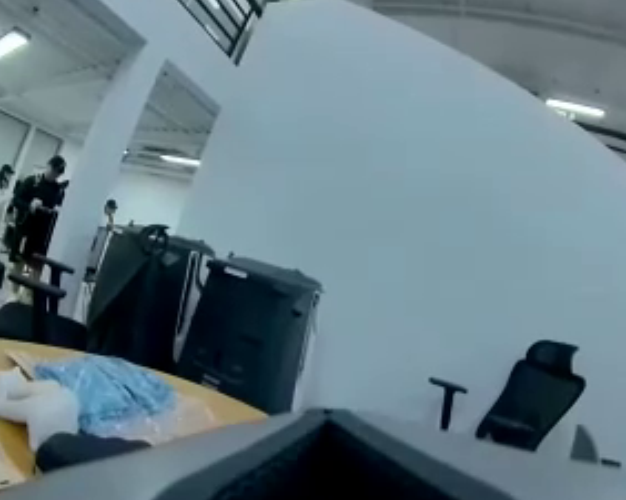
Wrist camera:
Prompt: How far does the surface at (274, 243) sit from the surface at (438, 7)? Round it.
Response: 4.4 meters

Prompt: How far does the surface at (69, 121) sit from the surface at (216, 147)? Round it.
Response: 3.1 meters

Prompt: How far does the surface at (129, 18) sit from the surface at (258, 12)? Round it.
Response: 1.7 meters

